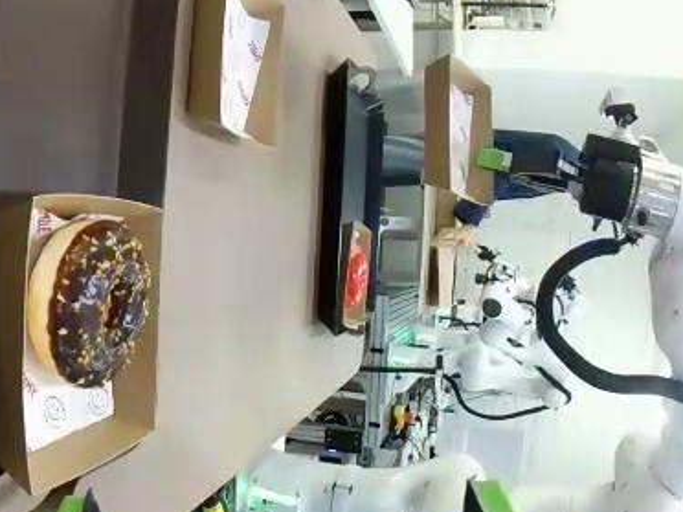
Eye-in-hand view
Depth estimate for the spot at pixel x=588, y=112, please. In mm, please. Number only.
4052
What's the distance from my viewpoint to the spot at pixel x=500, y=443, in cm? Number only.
284.8
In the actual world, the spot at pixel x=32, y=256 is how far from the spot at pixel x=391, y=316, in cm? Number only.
253.2
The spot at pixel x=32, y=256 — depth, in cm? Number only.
30.1
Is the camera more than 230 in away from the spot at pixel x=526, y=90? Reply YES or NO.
NO.
